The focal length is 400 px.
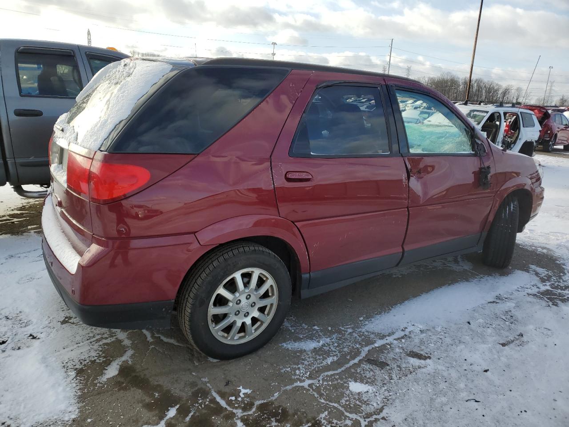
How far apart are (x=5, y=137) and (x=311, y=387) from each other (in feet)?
13.2

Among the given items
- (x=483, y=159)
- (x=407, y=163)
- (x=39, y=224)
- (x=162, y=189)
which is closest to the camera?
(x=162, y=189)

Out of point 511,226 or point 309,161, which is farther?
point 511,226

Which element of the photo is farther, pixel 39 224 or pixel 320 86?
pixel 39 224

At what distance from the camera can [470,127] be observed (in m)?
3.56

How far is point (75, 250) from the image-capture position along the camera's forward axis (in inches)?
87.6

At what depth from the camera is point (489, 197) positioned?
146 inches

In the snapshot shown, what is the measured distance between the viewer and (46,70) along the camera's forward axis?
4645mm

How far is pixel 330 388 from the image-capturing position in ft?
7.65

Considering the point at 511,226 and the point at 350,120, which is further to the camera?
the point at 511,226

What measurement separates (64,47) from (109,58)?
565 mm

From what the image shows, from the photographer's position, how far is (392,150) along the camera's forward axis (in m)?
2.97

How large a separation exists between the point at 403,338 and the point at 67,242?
229cm

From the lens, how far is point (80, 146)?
2234 millimetres

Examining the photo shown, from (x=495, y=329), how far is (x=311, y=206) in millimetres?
1741

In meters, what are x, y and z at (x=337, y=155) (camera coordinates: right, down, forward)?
(0.35, -0.39, 2.68)

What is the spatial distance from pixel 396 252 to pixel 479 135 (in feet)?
4.60

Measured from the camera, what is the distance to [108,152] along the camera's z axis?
202cm

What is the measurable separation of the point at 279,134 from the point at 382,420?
5.52ft

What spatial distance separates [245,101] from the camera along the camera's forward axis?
236 cm

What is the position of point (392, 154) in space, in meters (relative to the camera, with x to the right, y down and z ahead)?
(0.80, -0.44, 2.96)

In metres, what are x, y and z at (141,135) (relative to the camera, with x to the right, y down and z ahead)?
(-0.74, -0.40, 2.07)

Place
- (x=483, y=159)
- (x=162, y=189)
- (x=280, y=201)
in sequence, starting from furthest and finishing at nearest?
(x=483, y=159) > (x=280, y=201) > (x=162, y=189)
